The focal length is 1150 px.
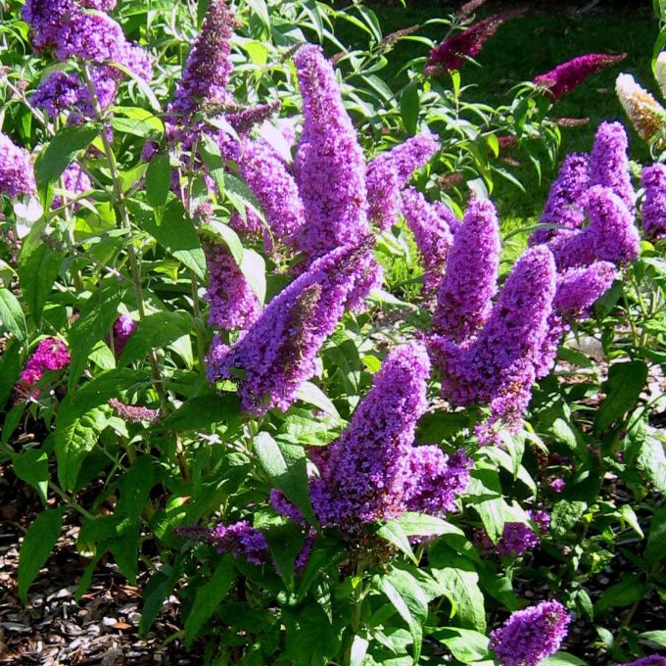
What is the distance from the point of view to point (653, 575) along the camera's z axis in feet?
10.00

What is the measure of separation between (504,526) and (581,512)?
0.86ft

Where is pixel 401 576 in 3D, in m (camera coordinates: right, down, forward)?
(0.13, 0.47, 2.24)

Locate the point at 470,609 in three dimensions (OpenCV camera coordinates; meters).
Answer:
(0.30, 0.60, 2.50)

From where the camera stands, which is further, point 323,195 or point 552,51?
point 552,51

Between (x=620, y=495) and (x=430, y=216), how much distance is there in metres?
1.84

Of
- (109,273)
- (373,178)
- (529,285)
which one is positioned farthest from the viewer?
(109,273)

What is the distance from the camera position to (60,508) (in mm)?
2865

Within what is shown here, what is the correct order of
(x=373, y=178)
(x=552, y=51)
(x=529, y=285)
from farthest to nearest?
1. (x=552, y=51)
2. (x=373, y=178)
3. (x=529, y=285)

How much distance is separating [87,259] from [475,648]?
1.22 m

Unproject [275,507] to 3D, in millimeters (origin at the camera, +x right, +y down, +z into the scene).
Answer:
(-110, 334, 2199)

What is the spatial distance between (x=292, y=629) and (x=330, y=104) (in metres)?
1.06

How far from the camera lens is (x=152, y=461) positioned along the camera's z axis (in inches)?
109

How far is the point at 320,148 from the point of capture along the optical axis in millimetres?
2247

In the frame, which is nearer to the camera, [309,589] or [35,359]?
[309,589]

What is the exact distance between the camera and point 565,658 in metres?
2.61

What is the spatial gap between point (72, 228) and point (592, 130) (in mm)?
5655

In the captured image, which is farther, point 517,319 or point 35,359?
point 35,359

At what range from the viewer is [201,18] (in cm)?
309

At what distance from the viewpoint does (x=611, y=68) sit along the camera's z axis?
9076mm

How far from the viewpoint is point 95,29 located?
91.1 inches

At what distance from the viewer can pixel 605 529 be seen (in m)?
3.08

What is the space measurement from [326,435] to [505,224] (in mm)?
4095
